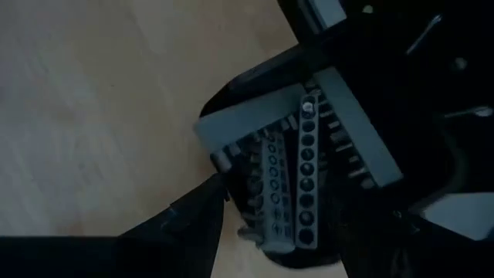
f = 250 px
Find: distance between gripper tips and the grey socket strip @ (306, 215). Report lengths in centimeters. 2.4cm.
